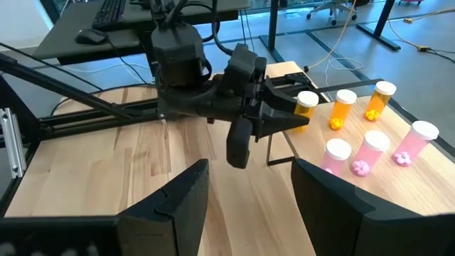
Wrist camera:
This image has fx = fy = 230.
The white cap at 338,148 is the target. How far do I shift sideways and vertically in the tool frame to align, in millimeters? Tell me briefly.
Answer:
It's 109 mm right and 58 mm down.
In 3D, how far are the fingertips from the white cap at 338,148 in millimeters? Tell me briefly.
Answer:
Approximately 185 mm.
